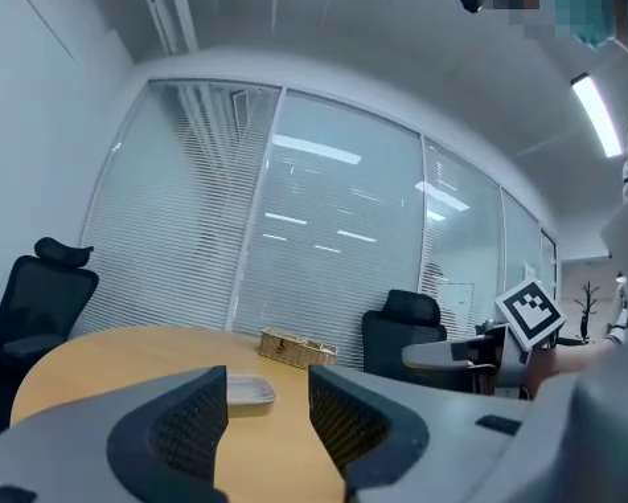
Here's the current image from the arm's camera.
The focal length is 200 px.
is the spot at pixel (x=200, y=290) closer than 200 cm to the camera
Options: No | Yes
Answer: Yes
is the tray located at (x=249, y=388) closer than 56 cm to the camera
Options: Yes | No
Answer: Yes
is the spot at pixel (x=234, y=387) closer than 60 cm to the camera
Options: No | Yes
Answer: Yes
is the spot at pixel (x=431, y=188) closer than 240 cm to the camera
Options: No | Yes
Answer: Yes
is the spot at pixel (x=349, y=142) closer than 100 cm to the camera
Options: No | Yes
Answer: No
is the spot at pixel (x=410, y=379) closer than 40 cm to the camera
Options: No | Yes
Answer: No
